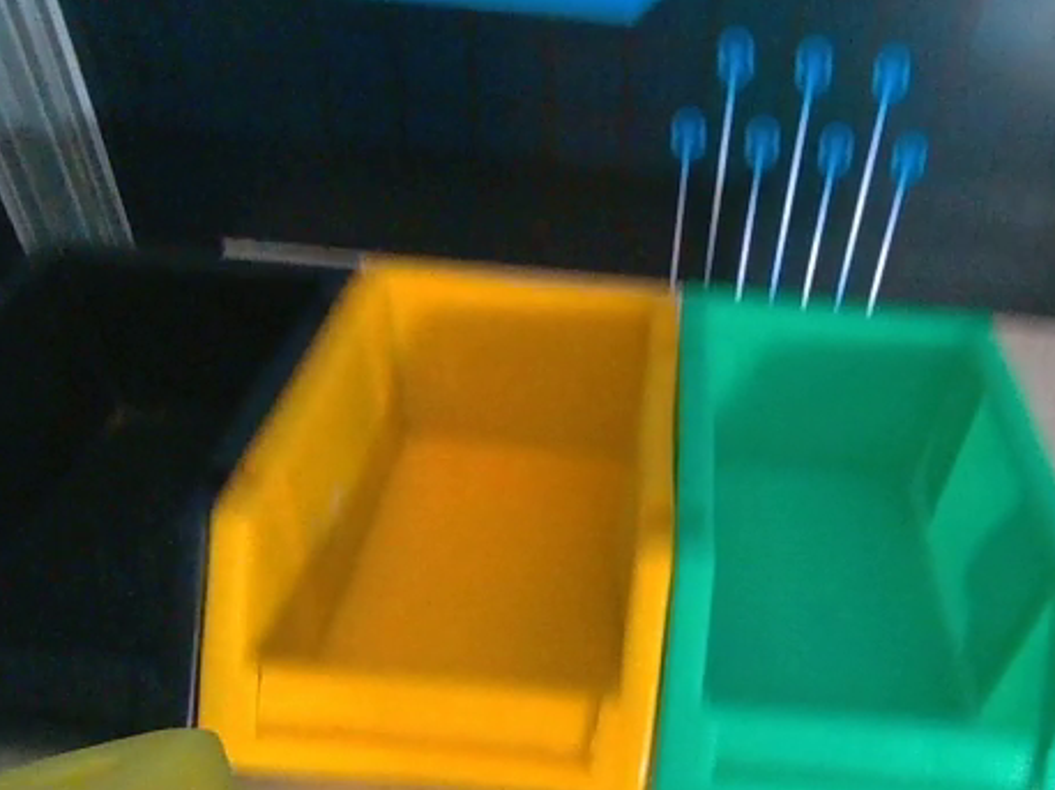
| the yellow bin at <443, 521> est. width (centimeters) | 12.0 |
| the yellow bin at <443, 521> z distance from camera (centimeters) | 34.7 |
